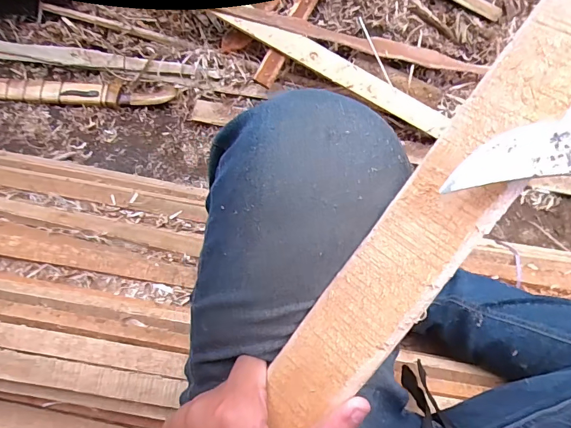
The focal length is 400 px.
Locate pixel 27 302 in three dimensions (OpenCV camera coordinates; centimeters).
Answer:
(-34.5, 11.8, 53.1)

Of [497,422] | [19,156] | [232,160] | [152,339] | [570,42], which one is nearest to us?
[570,42]

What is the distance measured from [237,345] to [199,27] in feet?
3.012

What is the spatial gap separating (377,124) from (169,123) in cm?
87.6

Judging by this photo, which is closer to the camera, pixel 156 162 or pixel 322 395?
pixel 322 395

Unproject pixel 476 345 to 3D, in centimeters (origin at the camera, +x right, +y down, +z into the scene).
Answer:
(25.3, 17.5, 52.8)

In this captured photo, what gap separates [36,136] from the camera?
949 millimetres

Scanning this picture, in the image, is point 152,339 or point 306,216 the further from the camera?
point 152,339

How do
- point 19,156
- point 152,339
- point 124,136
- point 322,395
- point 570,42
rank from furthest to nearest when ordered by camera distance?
point 124,136 → point 19,156 → point 152,339 → point 322,395 → point 570,42

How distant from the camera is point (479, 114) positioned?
0.195 meters

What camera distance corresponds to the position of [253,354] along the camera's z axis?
0.242 metres

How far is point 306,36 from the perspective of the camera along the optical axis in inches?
34.71

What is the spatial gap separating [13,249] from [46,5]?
2.382ft

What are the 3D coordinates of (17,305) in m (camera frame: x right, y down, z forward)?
(-0.354, 0.120, 0.523)

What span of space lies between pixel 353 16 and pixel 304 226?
873mm

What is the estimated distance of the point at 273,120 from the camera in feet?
0.733

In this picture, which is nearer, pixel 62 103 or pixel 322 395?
pixel 322 395

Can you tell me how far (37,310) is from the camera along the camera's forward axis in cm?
51.6

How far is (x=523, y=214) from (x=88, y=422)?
96.0 centimetres

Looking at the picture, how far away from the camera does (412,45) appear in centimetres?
93.9

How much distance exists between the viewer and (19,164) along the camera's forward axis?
0.786 m

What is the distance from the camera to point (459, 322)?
1.747 feet

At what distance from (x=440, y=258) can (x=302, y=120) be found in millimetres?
100
